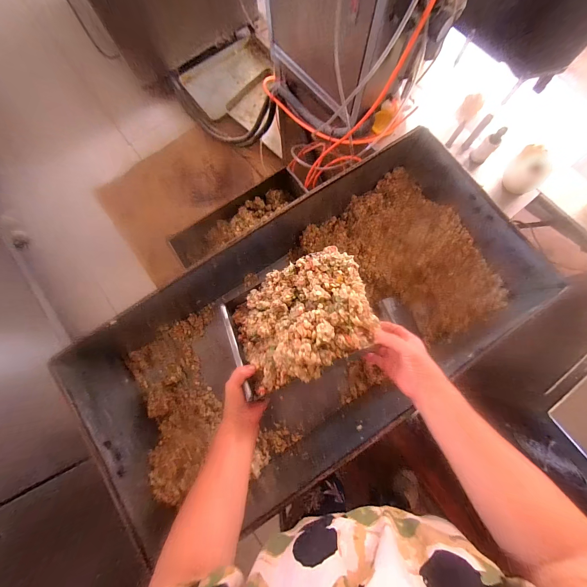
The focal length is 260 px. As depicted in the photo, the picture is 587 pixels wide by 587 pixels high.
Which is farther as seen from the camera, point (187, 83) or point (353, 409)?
point (187, 83)

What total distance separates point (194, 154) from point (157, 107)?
0.56m

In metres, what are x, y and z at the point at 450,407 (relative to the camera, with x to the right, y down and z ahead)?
(0.220, 0.161, 0.366)

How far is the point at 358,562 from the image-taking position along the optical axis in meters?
0.25

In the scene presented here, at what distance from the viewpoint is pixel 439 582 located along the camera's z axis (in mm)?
226

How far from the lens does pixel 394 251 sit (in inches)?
25.72

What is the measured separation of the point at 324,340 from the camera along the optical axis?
1.332 feet

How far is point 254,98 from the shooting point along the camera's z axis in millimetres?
1809

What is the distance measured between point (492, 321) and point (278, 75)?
42.14 inches

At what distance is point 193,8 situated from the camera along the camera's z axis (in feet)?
5.44

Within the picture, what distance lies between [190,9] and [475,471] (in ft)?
8.49

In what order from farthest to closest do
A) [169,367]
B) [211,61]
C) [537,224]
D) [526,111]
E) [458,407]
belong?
1. [211,61]
2. [526,111]
3. [537,224]
4. [169,367]
5. [458,407]

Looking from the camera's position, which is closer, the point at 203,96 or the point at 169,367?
the point at 169,367

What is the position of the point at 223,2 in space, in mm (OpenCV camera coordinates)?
(-458, -1902, 1697)

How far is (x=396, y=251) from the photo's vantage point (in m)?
0.65

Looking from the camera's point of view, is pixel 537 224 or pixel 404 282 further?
pixel 537 224

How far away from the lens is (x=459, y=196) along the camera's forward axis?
570 mm

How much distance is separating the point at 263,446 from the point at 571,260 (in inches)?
40.87

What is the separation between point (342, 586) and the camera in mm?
228

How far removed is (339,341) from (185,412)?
44.1cm

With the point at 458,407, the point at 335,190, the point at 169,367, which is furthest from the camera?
the point at 169,367

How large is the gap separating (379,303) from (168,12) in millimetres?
2242

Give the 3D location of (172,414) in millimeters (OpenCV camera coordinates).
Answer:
(-285, 285, 611)
